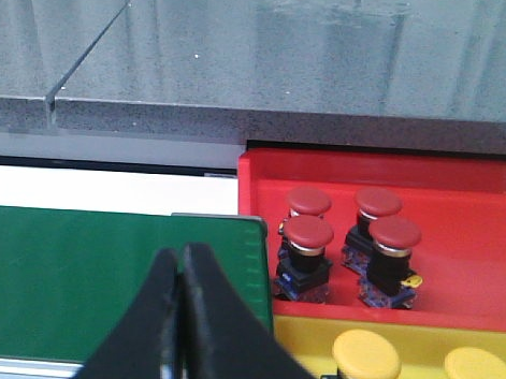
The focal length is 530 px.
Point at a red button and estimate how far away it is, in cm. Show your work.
Pixel: (307, 231)
Edge pixels: (284, 232), (332, 232)
Apparent size = 332 − 284 = 48 px
Real size ≈ 3.7 cm
Depth = focal length × real size ÷ apparent size = 530 × 3.7 ÷ 48 = 40.9 cm
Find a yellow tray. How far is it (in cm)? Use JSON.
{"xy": [305, 337], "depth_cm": 39.9}
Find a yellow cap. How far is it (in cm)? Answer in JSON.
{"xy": [367, 360], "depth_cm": 30.7}
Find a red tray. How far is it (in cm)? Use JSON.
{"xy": [465, 203], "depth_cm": 57.4}
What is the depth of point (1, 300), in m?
0.358
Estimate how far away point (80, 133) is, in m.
0.624
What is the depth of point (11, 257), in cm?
39.5
